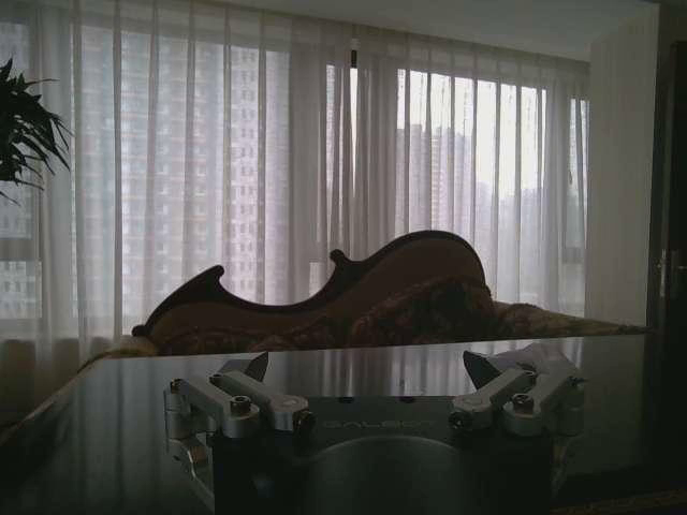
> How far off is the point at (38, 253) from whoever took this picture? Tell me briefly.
It's 2.22 metres away.
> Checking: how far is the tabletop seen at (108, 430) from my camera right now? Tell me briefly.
Its depth is about 0.41 metres.
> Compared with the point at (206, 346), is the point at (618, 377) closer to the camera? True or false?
true
